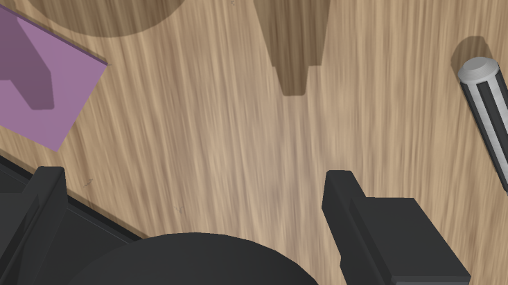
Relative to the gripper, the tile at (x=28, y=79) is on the left.
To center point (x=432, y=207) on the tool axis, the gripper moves 114 millimeters to the right and 42 millimeters down.
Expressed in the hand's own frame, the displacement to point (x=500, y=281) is 163 millimeters to the right, 93 millimeters down and 50 millimeters forward.
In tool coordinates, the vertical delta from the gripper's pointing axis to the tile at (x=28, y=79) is 31 millimeters up.
